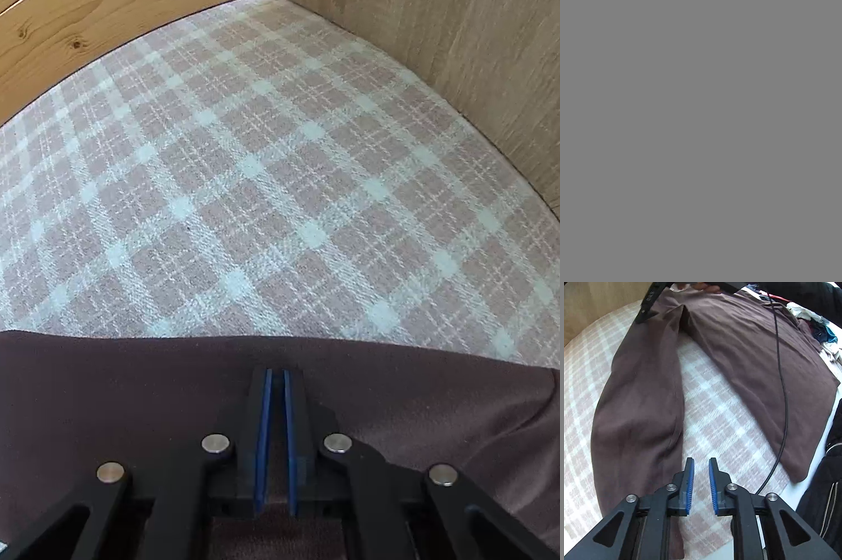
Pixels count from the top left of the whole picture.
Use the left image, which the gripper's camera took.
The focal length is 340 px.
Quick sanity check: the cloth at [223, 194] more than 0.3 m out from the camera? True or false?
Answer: False
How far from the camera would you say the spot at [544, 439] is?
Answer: 0.123 m
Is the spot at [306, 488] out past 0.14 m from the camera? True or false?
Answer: False
